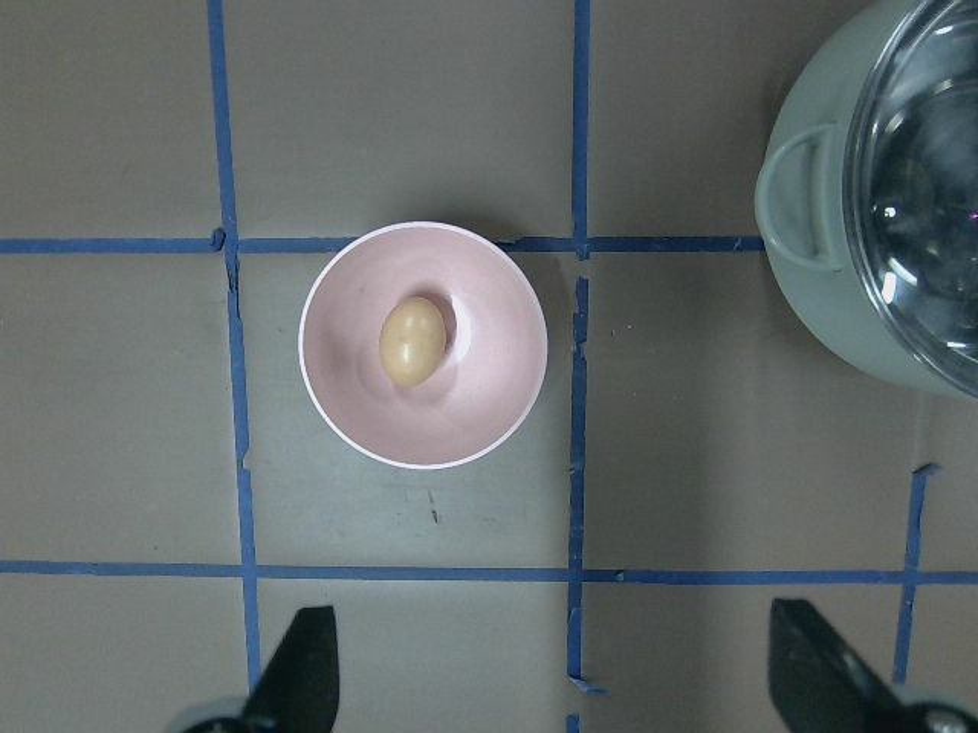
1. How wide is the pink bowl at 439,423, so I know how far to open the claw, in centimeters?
About 14.7 centimeters.
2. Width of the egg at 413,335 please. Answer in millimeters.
About 42 millimeters.
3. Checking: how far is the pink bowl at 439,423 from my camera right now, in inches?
About 18.4 inches.
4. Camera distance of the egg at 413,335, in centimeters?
About 44.5 centimeters.
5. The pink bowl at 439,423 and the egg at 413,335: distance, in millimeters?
About 63 millimeters.
